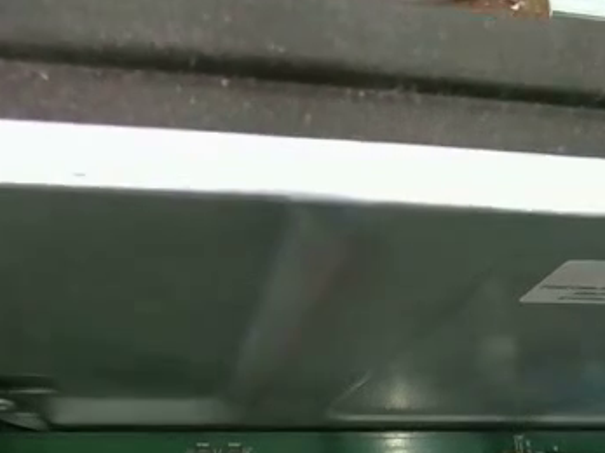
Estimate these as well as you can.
Under 6 cm from the camera, the grey case wall near (239, 302)? Return a boolean.
false
Say which is more distant from the camera: the point at (75, 333) or the point at (536, 425). Tell me briefly.
The point at (536, 425) is the farther one.
Depth-wise, which is further back, the point at (469, 307) or the point at (6, 385)? Tell me briefly.
It would be the point at (6, 385).
Checking: how far is the point at (544, 293) from my camera right now in centimeters? Tell me briefly.
About 10.7 cm from the camera.
